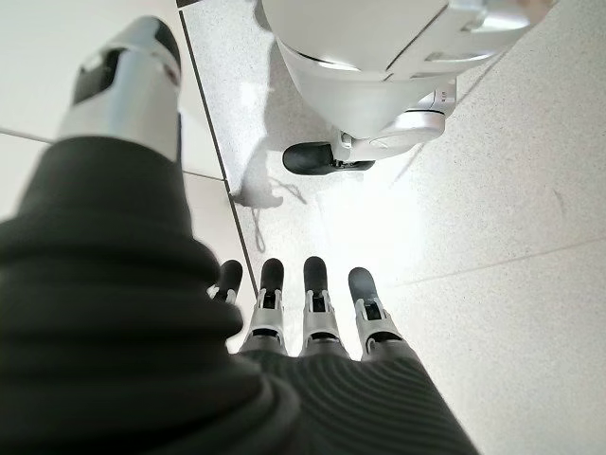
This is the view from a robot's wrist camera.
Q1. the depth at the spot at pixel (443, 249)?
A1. roughly 60.2 centimeters

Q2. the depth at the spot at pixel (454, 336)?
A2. roughly 61.0 centimeters

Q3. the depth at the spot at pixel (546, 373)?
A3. roughly 60.6 centimeters

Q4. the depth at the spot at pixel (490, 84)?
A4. roughly 58.2 centimeters

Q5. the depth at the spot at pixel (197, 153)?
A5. roughly 47.6 centimeters

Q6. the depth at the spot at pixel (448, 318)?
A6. roughly 60.8 centimeters

